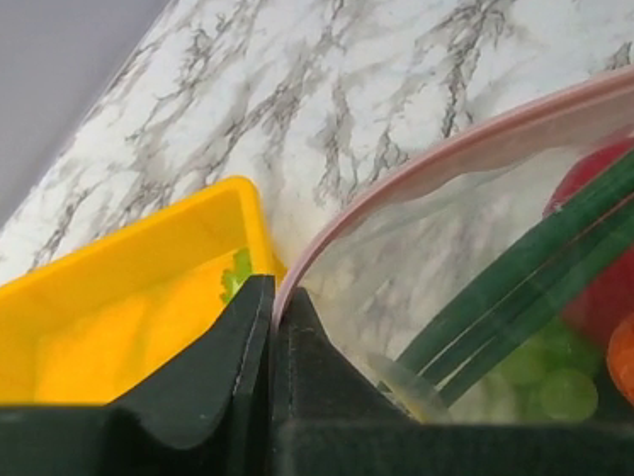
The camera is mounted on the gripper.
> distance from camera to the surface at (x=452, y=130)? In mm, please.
492
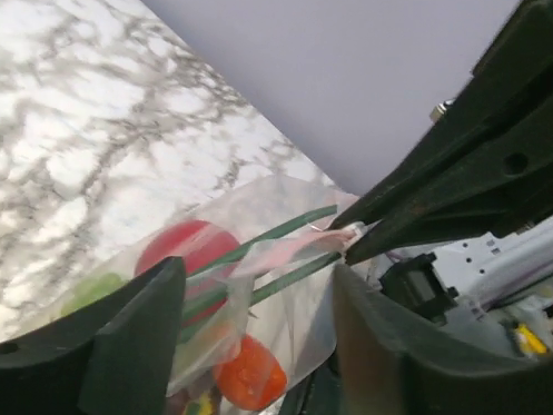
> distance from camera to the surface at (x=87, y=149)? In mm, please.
494
